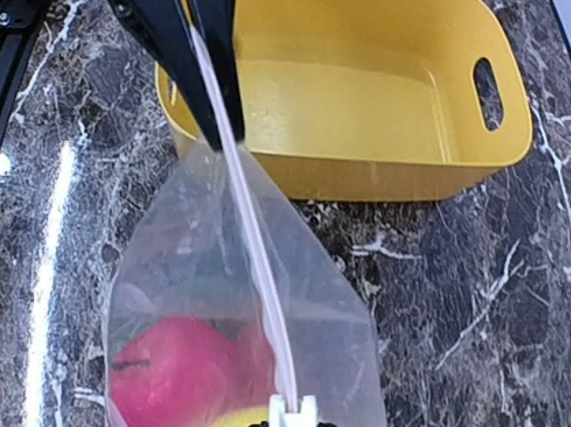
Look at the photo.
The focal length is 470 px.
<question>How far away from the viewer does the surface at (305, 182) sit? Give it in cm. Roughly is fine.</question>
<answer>About 37 cm</answer>
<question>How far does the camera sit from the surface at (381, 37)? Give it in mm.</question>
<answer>About 476 mm</answer>
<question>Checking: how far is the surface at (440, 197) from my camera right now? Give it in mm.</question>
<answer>About 427 mm</answer>
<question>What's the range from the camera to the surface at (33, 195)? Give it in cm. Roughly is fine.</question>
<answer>About 38 cm</answer>
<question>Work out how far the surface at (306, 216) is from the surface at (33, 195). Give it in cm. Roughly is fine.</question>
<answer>About 25 cm</answer>
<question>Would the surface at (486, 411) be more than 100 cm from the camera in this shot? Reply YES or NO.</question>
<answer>NO</answer>
